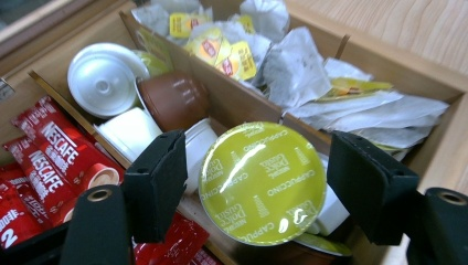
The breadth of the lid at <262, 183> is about 1.8 inches.
